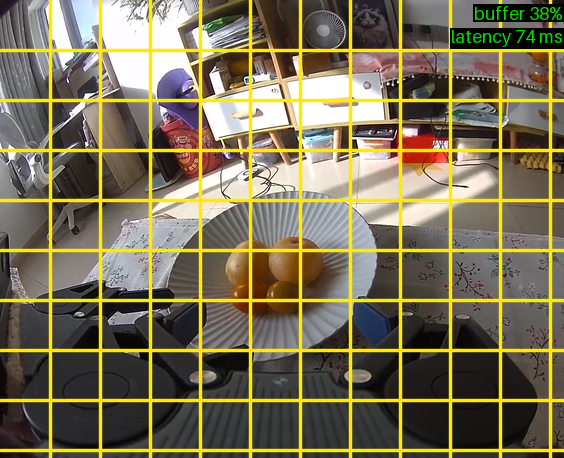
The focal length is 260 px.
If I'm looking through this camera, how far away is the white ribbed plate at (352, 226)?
251 millimetres
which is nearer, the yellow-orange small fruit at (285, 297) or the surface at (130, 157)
The yellow-orange small fruit at (285, 297)
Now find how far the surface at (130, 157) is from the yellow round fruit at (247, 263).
1830 millimetres
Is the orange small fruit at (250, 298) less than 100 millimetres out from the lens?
No
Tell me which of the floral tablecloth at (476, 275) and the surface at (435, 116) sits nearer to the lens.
The floral tablecloth at (476, 275)
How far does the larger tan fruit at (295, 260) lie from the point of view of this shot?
225 millimetres
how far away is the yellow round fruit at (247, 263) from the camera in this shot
241 millimetres
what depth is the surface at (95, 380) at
43 millimetres
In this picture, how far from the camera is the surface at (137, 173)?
1683 millimetres
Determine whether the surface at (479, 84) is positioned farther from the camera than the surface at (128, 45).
No
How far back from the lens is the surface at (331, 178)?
1018 millimetres
